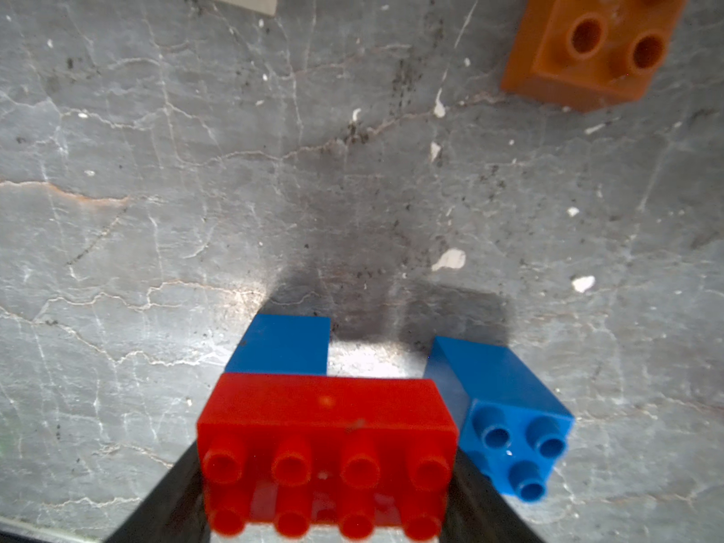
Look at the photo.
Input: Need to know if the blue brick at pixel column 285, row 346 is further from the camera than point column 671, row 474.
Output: no
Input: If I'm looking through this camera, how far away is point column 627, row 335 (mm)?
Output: Estimated at 136 mm.
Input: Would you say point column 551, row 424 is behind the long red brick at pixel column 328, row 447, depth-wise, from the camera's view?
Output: yes
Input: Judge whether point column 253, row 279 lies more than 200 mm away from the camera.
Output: no
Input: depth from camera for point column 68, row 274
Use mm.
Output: Looks like 114 mm.
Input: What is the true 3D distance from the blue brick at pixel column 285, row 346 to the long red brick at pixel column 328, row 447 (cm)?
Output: Roughly 3.9 cm in a straight line.
